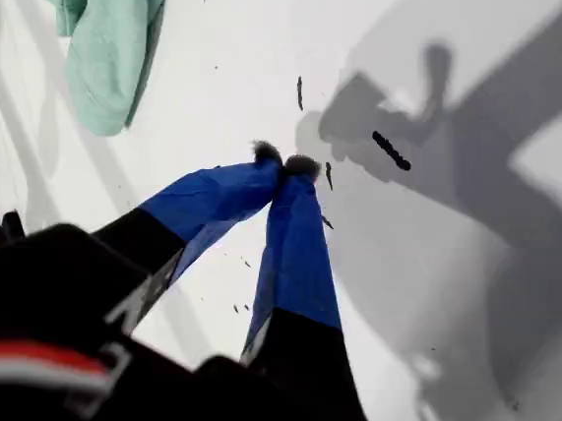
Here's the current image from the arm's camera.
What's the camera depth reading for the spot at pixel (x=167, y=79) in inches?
9.9 inches
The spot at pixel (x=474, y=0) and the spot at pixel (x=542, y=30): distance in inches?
0.8 inches
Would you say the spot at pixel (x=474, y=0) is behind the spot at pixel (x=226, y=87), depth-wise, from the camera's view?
no
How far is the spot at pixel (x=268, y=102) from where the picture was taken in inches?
7.8 inches
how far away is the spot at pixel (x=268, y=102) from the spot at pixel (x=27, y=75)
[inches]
13.2 inches
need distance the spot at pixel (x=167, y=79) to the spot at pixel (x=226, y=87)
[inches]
2.0 inches
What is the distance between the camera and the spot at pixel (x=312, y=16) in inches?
6.7 inches
